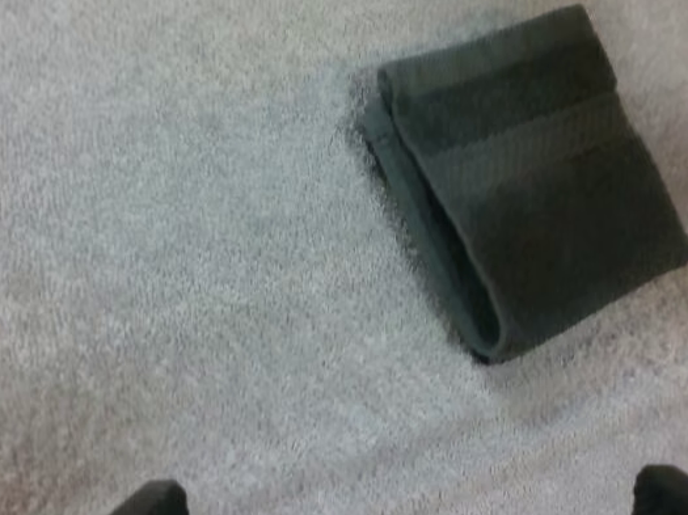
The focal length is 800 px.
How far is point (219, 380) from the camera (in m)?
0.333
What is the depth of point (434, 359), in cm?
37.6
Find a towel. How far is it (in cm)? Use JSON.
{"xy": [524, 181], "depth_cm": 38.0}
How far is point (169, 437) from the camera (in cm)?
32.1
